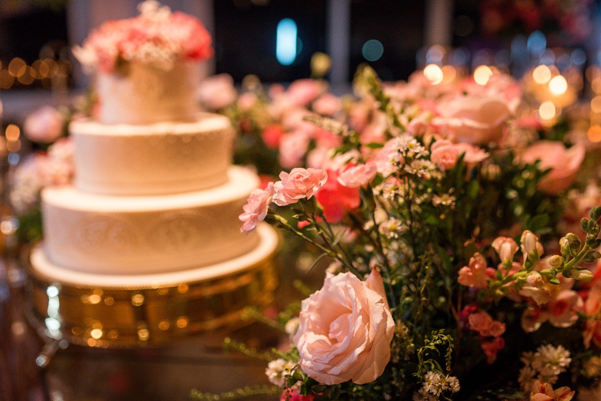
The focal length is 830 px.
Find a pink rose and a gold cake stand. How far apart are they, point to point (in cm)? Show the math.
Pink rose: pixel (345, 330), depth ~ 68.5 cm
Gold cake stand: pixel (147, 306), depth ~ 101.8 cm
Difference across the image ~ 22.5 cm
Depth difference = 101.8 - 68.5 = 33.3 cm
Straight-line distance = sqrt(difference across the image**2 + depth difference**2) = sqrt(22.5**2 + 33.3**2) = 40.2 cm
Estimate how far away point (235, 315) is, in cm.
105.9
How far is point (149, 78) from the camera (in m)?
1.134
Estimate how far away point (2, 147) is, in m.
1.449
